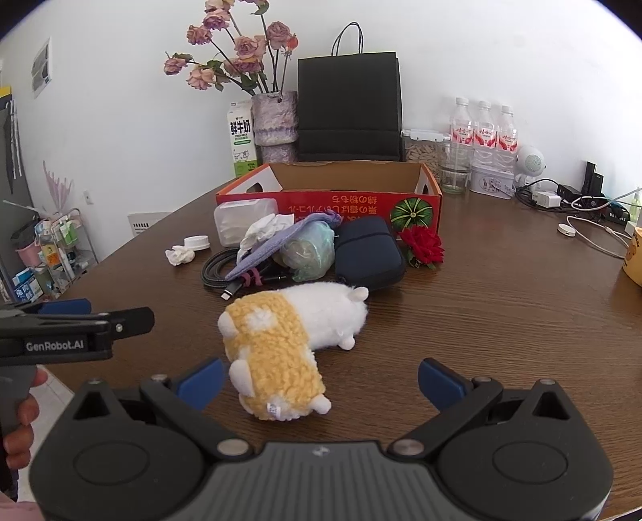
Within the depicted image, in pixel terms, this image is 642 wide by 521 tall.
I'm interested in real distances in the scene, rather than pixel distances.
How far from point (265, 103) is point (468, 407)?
31.62 inches

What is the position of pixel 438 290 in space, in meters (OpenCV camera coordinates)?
(0.128, 0.001, 0.312)

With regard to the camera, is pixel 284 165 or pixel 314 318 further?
pixel 284 165

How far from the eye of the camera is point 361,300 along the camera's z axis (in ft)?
0.787

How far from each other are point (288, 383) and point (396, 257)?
17.5 centimetres

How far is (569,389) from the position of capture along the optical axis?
0.183m

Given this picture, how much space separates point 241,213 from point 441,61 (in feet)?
2.177

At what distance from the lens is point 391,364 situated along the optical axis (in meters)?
0.236

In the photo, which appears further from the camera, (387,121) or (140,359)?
(387,121)

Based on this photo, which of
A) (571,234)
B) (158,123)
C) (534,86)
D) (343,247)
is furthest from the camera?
(158,123)

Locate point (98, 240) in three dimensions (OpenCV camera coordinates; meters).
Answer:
(-1.370, -0.299, 1.427)

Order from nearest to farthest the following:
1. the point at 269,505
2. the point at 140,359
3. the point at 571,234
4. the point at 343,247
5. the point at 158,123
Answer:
the point at 269,505 < the point at 140,359 < the point at 343,247 < the point at 571,234 < the point at 158,123

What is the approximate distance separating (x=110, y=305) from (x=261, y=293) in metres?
0.260

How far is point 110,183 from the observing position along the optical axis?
3.757 feet

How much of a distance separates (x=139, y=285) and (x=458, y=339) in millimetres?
400

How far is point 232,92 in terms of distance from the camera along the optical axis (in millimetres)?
773

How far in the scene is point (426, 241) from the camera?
0.344 meters

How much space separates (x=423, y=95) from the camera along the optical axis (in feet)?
2.076

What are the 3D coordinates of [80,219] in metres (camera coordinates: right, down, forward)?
(-1.461, -0.425, 1.319)

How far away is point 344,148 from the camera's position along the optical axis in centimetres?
68.3

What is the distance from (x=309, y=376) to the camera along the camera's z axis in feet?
0.597

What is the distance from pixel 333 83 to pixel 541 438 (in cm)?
76.8

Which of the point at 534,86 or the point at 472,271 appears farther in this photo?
the point at 534,86
